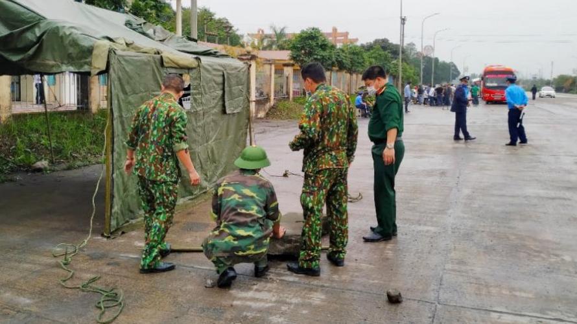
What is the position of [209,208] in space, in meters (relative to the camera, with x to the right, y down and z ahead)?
(-1.04, 0.62, 7.06)

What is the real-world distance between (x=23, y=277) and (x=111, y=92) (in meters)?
1.96

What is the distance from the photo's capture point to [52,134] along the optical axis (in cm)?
1135

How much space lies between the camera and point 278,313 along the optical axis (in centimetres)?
387

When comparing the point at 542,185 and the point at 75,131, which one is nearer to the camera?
the point at 542,185

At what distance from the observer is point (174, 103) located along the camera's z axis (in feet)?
15.4

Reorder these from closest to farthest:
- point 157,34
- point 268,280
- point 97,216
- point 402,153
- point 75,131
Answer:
1. point 268,280
2. point 402,153
3. point 97,216
4. point 157,34
5. point 75,131

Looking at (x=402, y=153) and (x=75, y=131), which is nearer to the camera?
(x=402, y=153)

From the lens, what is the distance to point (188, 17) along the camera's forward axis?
154 feet

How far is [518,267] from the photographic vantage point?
486 cm

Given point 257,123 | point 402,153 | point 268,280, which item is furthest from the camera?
point 257,123

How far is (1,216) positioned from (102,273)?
263 cm

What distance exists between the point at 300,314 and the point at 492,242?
2.70 metres

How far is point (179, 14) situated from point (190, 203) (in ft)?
36.8

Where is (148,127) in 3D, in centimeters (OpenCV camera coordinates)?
(-121, -30, 465)

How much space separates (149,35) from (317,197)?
483cm

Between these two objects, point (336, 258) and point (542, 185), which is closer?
point (336, 258)

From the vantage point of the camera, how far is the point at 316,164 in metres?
4.50

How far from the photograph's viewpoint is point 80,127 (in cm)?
1224

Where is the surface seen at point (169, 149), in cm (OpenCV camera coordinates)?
(-103, -11, 466)

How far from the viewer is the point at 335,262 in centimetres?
488

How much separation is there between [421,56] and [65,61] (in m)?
47.2

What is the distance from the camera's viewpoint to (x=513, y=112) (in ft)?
41.9
